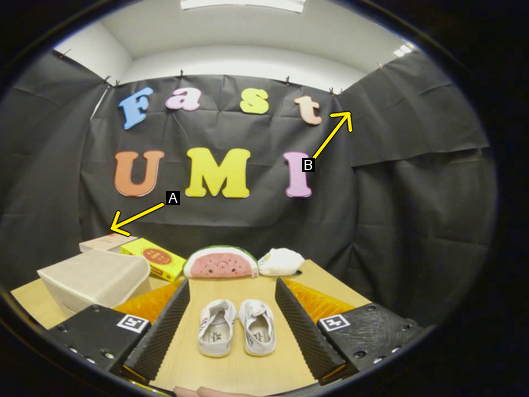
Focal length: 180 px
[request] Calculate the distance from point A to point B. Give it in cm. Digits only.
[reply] 186.5
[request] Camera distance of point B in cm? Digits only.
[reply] 109.4
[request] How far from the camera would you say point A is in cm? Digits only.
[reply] 75.8
